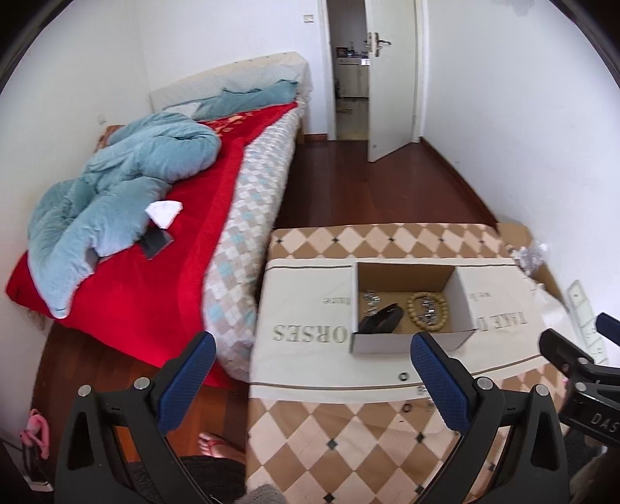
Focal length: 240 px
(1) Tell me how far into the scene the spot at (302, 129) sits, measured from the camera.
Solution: Maybe 80.7 in.
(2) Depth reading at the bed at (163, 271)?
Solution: That's 15.8 in.
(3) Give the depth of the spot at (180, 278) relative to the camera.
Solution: That's 15.4 in.
